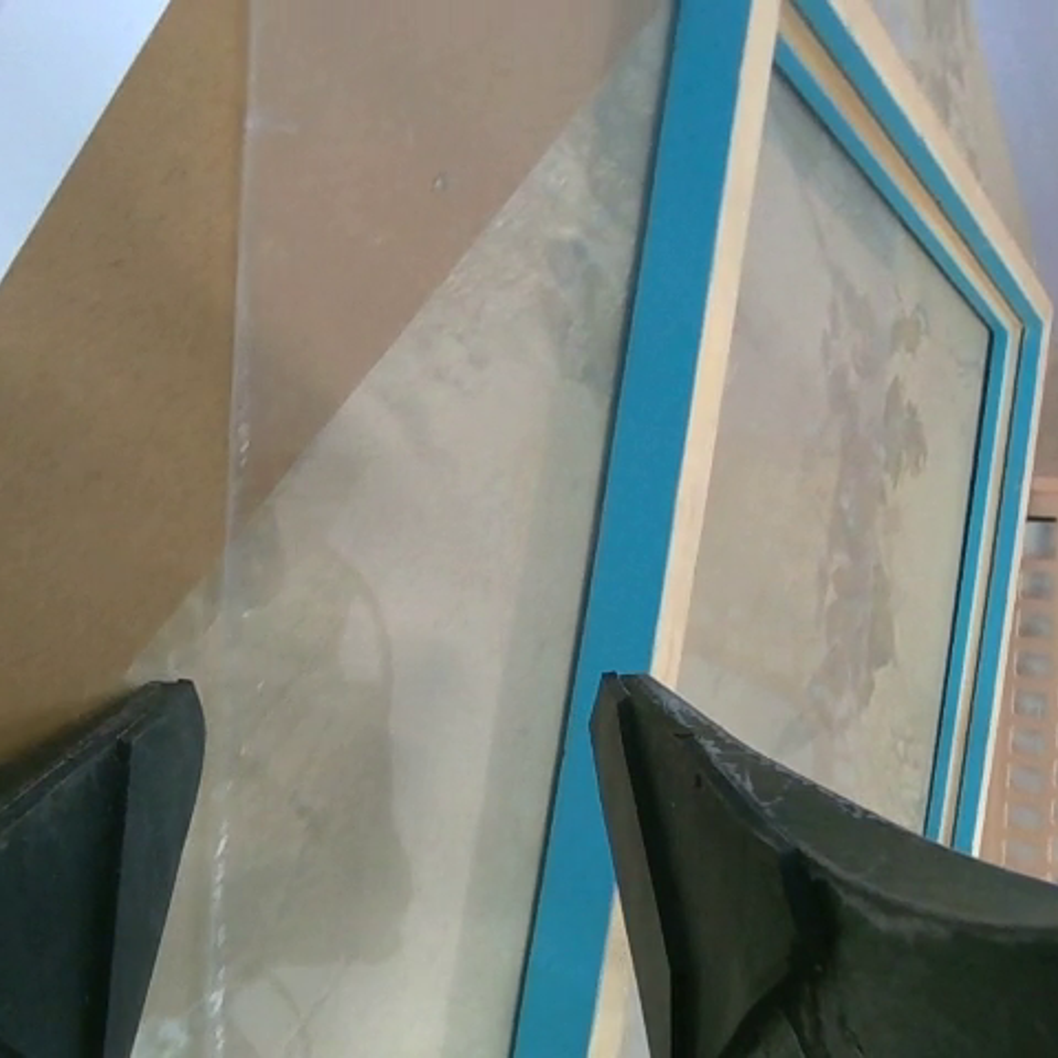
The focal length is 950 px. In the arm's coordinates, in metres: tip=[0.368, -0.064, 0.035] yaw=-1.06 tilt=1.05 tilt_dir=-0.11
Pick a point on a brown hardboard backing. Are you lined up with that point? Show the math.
Brown hardboard backing: pixel (38, 534)
Spot straight below the gripper: (286, 673)
Error right in the picture ≈ -0.045 m
Error up in the picture ≈ 0.026 m
Picture right, in the arm's axes = (cos(yaw), sin(yaw)) = (cos(-1.06), sin(-1.06)) = (0.489, -0.872)
Picture up, in the arm's axes = (-sin(yaw), cos(yaw)) = (0.872, 0.489)
Move = error right × picture right + error up × picture up = -0.045 × (0.489, -0.872) + 0.026 × (0.872, 0.489) = (0.001, 0.052) m
Goal = tip + move = (0.368, -0.064) + (0.001, 0.052) = (0.369, -0.012) m
Distance to move = √(0.001² + 0.052²) = 0.052 m
Lined up (within 0.02 m)? 0.052 ≥ 0.02, so no
